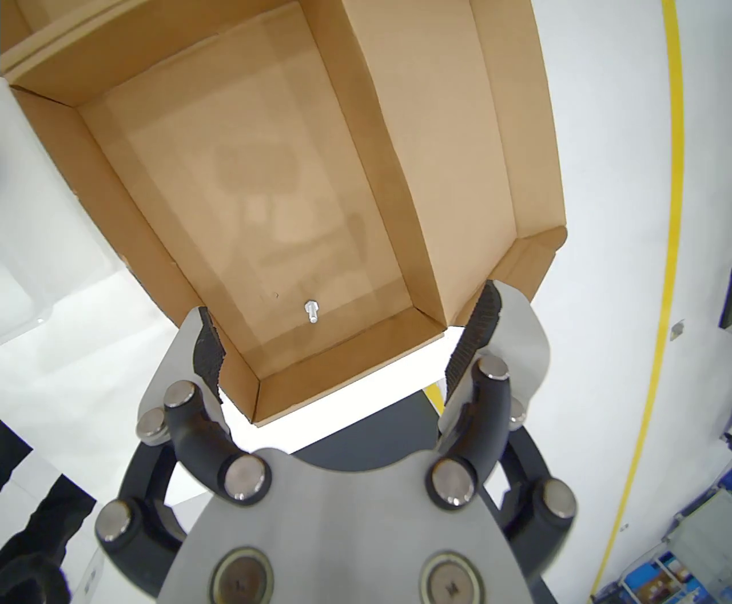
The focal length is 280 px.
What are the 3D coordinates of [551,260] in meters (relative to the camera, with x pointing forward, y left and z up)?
(0.318, -0.243, 0.039)

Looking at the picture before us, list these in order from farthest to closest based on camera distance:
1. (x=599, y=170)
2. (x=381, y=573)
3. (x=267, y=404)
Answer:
(x=599, y=170) > (x=267, y=404) > (x=381, y=573)

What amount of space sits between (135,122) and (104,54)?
0.054 m

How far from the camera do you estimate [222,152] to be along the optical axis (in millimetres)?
238

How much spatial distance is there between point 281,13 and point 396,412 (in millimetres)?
1076

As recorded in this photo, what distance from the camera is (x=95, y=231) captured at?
0.787 feet

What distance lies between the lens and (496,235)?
0.327 m

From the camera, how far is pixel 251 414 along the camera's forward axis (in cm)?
26.9

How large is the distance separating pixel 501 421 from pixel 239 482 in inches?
2.49

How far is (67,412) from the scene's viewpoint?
299 mm

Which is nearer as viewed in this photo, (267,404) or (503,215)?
(267,404)

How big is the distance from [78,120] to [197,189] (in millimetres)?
99

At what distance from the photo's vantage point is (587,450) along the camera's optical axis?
183.7 cm

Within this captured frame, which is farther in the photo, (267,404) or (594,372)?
(594,372)

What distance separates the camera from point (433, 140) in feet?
0.753

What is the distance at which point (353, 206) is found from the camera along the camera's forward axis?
0.274m

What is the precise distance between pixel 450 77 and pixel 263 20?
16.8 cm

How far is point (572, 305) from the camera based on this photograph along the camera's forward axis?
51.36 inches

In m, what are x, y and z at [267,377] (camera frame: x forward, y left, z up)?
(0.317, 0.094, -0.097)

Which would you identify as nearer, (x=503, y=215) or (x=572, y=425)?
(x=503, y=215)

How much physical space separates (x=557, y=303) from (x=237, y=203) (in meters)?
1.528

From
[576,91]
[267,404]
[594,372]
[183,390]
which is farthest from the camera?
[594,372]

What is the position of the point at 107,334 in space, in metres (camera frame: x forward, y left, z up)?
(0.276, 0.245, -0.042)
